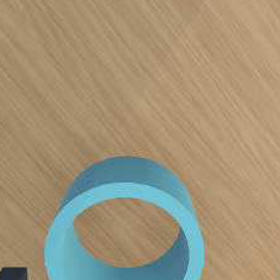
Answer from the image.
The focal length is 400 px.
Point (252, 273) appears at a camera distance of 29.7 cm.
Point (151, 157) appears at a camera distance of 27.3 cm.
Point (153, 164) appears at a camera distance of 26.6 cm.
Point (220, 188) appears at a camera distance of 27.9 cm.
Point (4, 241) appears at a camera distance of 28.9 cm.
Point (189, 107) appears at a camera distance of 26.3 cm.
